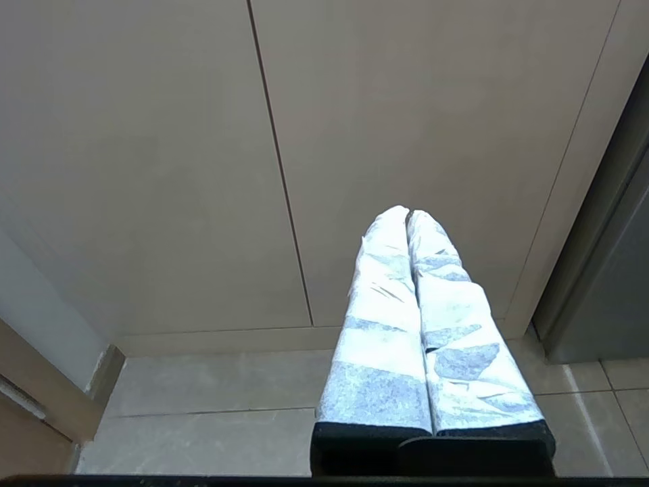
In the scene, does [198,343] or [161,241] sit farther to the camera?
[198,343]

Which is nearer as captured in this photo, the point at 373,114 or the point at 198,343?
the point at 373,114

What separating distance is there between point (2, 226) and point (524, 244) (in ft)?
3.171

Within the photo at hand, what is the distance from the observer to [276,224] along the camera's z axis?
851mm

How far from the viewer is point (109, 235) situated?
2.830 feet

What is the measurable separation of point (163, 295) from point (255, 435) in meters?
0.385

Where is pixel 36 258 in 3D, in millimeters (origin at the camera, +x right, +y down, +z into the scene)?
(-544, 29, 903)

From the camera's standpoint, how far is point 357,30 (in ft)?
1.907

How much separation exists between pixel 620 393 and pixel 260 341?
89.8cm

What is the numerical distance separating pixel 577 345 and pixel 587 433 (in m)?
0.200

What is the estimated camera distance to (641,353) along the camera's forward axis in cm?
104.9

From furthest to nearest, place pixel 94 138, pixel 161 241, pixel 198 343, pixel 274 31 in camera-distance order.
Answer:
1. pixel 198 343
2. pixel 161 241
3. pixel 94 138
4. pixel 274 31

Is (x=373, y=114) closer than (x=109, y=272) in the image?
Yes

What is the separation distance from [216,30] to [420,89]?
28.4 centimetres

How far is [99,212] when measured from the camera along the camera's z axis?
2.683ft

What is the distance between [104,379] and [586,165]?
115.0 cm

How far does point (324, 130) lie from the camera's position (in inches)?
27.42

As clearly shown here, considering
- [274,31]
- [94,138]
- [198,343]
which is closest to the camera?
[274,31]

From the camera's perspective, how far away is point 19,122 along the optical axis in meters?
0.685

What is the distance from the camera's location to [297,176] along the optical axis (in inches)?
30.12

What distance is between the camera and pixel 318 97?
25.76 inches

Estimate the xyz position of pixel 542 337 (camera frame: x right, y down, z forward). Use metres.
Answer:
(0.550, 0.236, 1.080)

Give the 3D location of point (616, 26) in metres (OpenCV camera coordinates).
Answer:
(0.385, -0.288, 0.559)
